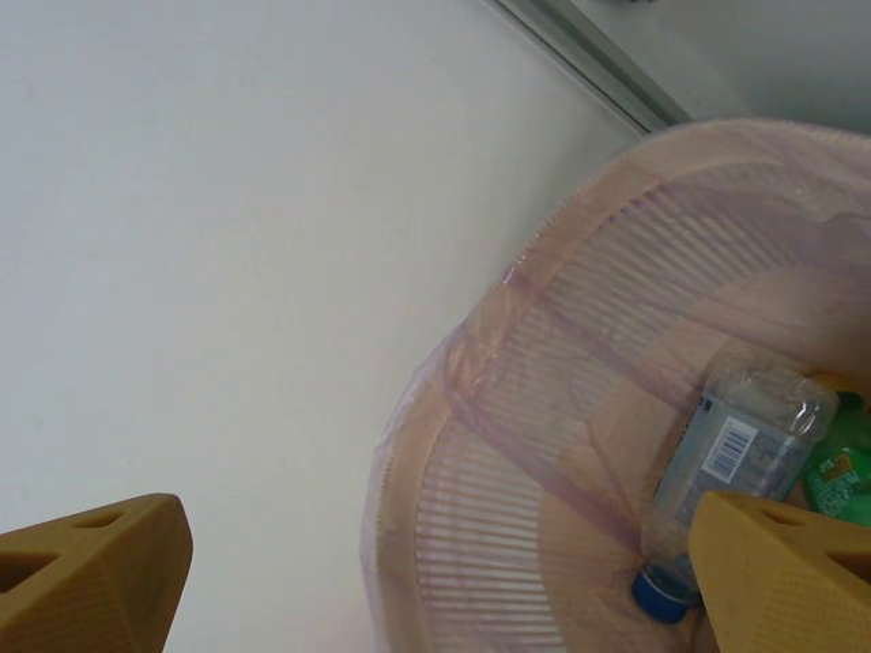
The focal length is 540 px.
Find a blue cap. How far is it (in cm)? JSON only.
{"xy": [658, 592], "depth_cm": 31.7}
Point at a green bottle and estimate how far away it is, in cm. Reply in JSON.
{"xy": [836, 475], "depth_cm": 27.1}
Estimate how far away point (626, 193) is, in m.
0.222
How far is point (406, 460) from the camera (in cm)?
27.5
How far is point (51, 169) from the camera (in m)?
0.373
